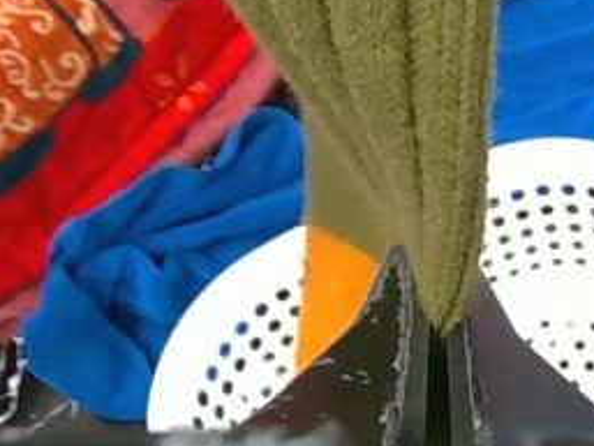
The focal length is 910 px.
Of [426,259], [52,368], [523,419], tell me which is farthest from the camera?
[52,368]

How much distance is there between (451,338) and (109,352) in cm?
40.0

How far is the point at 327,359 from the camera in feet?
0.332

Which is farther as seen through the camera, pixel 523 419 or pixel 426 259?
pixel 426 259

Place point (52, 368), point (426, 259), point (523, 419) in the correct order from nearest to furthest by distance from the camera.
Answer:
point (523, 419) → point (426, 259) → point (52, 368)

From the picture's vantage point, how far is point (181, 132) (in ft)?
1.946

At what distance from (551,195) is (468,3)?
0.332m

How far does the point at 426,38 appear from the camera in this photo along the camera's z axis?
87mm

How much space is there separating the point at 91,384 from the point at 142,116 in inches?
7.10

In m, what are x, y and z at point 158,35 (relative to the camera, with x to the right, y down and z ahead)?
(-0.085, -0.117, 0.579)

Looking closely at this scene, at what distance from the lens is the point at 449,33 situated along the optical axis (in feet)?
0.282

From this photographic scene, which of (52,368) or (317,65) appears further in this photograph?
(52,368)

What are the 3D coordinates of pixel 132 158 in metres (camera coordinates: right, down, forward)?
(-0.101, -0.042, 0.591)

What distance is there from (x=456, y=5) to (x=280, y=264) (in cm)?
33.2

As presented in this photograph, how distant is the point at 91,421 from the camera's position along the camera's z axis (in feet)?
1.661

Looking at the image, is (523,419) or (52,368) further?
(52,368)

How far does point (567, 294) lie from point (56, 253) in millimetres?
267

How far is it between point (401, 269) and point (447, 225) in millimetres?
31

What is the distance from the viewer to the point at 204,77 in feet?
1.979

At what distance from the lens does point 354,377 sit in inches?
3.73

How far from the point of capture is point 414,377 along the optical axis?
105 millimetres

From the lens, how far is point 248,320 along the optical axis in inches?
16.41

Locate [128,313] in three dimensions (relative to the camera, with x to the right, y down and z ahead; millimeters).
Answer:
(-85, 46, 494)
